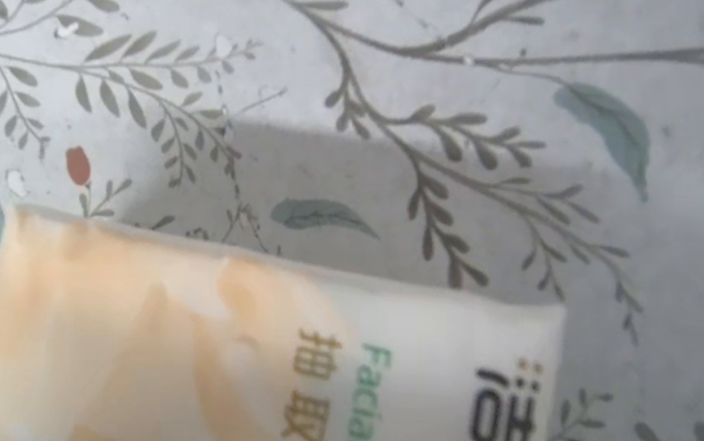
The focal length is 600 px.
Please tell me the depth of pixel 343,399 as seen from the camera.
83 mm

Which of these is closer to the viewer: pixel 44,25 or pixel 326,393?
pixel 326,393

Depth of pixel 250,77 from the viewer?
148 mm

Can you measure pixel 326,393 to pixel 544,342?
30 mm

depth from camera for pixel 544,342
88 mm

